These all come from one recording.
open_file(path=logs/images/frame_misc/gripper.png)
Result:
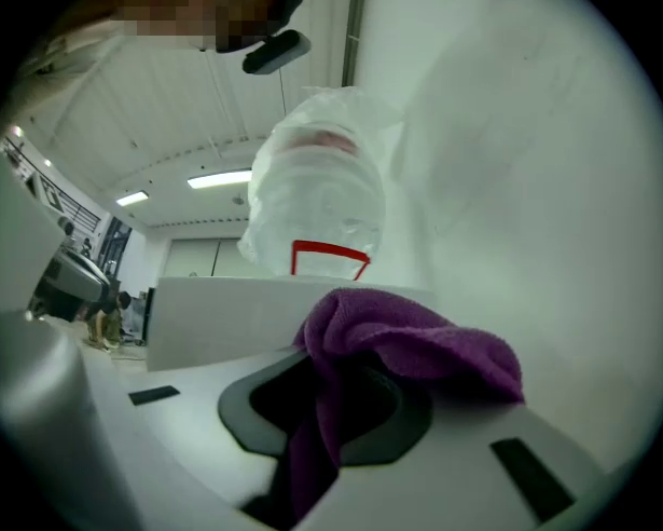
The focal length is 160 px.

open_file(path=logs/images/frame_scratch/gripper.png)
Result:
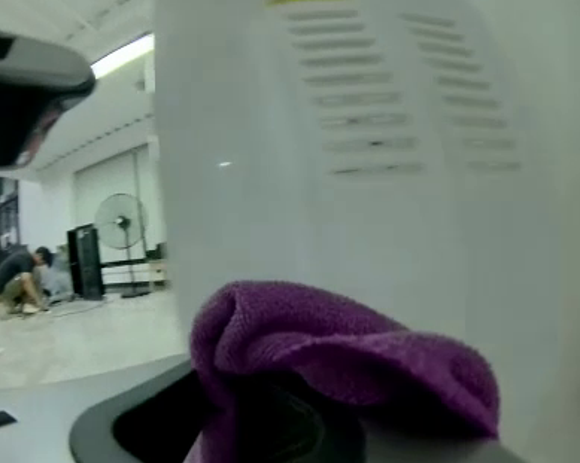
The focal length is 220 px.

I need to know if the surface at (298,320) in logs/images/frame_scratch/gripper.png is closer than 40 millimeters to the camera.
no

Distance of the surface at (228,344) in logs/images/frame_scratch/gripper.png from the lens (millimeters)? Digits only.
81

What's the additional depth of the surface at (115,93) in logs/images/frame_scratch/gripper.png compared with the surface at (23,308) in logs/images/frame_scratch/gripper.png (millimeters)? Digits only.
865

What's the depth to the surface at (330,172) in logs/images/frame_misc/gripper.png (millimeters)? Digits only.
217

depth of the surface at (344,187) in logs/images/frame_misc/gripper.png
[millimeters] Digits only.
221

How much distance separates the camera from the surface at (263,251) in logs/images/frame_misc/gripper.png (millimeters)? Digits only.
229

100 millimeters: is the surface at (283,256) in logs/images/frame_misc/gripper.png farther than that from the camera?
yes

